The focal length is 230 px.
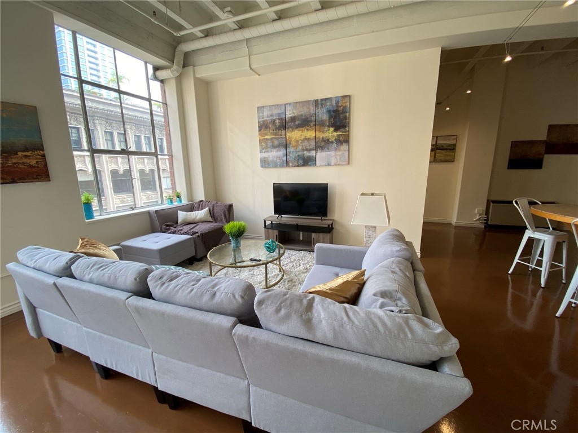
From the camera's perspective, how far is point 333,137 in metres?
3.88

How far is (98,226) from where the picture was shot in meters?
3.22

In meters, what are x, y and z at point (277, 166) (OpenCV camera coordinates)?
(-0.21, -0.94, 4.31)

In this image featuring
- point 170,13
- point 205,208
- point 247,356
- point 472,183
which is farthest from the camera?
point 472,183

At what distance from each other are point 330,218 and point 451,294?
209 cm

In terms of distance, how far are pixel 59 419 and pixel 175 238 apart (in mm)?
2221

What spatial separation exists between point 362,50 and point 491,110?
3645 mm

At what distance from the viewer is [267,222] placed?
14.6 feet

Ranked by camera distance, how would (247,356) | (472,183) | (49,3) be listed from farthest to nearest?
(472,183) > (49,3) > (247,356)

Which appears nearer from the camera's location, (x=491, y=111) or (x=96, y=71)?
(x=96, y=71)

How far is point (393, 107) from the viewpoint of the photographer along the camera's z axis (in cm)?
352

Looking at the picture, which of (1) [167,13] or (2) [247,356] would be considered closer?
(2) [247,356]

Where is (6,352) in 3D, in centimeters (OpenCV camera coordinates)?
(-232, 112, 190)

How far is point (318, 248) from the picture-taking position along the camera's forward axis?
2475 mm

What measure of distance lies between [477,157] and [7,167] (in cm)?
761

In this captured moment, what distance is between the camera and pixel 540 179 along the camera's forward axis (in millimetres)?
5066

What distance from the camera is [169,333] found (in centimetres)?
119

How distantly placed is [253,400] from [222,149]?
14.5 ft

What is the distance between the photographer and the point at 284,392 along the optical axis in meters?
1.07

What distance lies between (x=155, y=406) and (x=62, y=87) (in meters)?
3.62

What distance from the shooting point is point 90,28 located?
296 centimetres

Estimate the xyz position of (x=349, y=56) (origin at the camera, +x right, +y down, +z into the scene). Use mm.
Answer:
(909, -2397, 3459)

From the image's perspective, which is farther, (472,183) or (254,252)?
(472,183)
